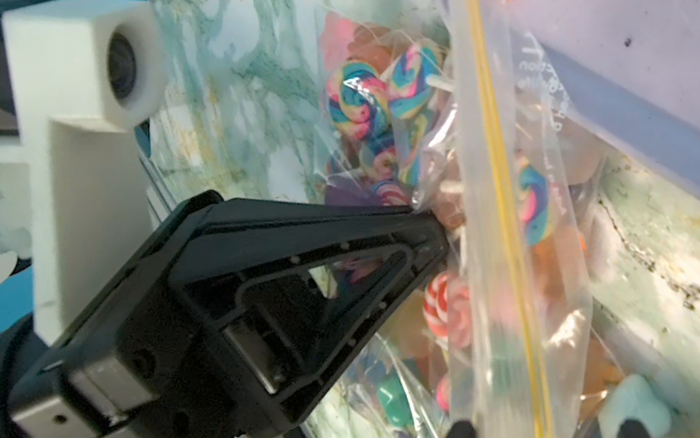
Prompt: Is the surface at column 36, row 145 nearer to the camera than the surface at column 684, row 373, or the other way round?
Response: the surface at column 684, row 373

Prompt: How far are the surface at column 684, row 373 and the surface at column 36, row 145 from each other?
Response: 186 millimetres

Prompt: What is the distance between the camera and the surface at column 445, row 271?
Response: 182 millimetres

Prompt: I need to know which is nearer the camera, the surface at column 132, row 348 or the surface at column 340, row 425.
Response: the surface at column 132, row 348

Prompt: What depth would a depth sensor at the camera report for the surface at column 477, row 399?
Response: 109 millimetres

Prompt: How far would I have to move to get from the surface at column 132, row 348 to the surface at column 445, row 271 in a straight line?
Response: 87 millimetres

